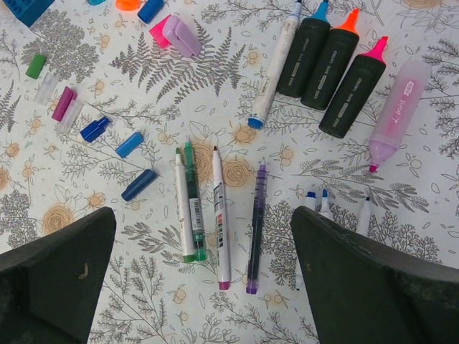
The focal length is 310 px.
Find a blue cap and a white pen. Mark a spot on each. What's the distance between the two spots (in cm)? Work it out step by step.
Blue cap: at (147, 175), depth ≈ 31.4 cm
White pen: at (217, 168), depth ≈ 29.8 cm
Offset in the image plane ≈ 7.1 cm
Depth offset = 31.4 - 29.8 = 1.6 cm
Distance = sqrt(offset in the image plane^2 + depth offset^2) = sqrt(7.1^2 + 1.6^2) = 7.3 cm
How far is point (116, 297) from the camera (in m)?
0.310
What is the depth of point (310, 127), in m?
0.288
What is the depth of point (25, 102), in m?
0.388
